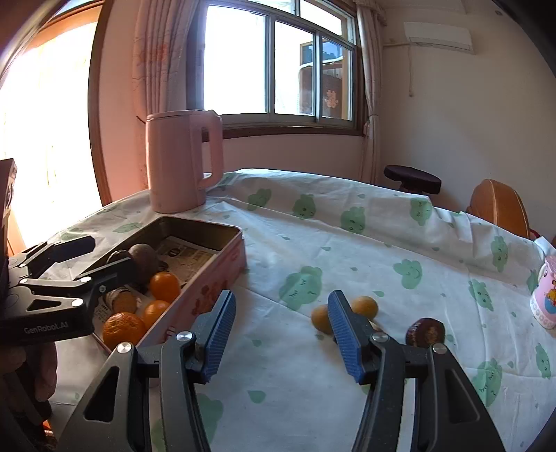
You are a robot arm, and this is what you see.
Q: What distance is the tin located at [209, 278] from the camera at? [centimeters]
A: 19.0 cm.
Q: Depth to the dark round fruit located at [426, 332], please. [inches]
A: 5.6 in.
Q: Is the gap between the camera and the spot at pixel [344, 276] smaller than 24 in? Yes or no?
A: Yes.
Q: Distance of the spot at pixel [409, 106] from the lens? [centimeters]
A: 167.8 cm.
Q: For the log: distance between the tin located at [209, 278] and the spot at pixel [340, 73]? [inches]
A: 91.5 in.
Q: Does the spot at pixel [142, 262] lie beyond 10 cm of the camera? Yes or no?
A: Yes.
